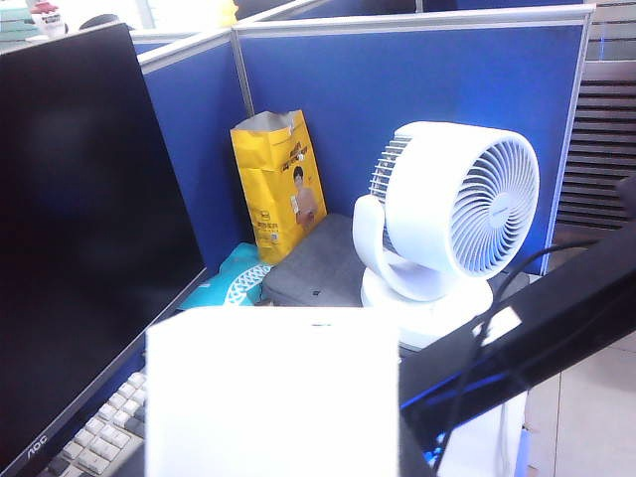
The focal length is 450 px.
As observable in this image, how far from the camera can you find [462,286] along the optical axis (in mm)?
720

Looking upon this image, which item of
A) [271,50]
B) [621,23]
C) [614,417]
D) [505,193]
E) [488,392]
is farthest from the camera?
[621,23]

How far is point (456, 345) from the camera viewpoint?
0.981 feet

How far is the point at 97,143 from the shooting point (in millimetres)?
491

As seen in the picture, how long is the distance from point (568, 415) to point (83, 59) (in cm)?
160.1

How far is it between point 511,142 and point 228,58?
0.582 metres

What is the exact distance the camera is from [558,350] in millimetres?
262

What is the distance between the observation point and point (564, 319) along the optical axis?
0.262 metres

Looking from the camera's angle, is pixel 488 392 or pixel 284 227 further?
pixel 284 227

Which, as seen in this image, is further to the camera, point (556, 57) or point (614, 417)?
point (614, 417)

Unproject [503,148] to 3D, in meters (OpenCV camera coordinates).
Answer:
(0.210, -0.108, 0.539)

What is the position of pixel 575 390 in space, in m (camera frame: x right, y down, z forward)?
(0.834, 0.504, 1.518)

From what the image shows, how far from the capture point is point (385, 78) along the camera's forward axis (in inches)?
30.83

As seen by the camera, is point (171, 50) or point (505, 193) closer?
point (505, 193)

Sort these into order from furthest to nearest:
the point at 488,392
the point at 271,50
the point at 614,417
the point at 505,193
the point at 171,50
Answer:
the point at 614,417
the point at 271,50
the point at 171,50
the point at 505,193
the point at 488,392

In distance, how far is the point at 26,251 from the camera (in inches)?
17.00

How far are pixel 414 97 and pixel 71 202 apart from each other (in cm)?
55.9

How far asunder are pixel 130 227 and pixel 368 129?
47.6 centimetres

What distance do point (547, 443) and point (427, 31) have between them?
1264 mm

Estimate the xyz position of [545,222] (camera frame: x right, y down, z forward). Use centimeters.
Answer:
(38.6, -3.1, 80.2)

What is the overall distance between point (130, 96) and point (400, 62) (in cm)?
44.2

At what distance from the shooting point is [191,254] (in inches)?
26.24

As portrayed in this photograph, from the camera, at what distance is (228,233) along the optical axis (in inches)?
37.39
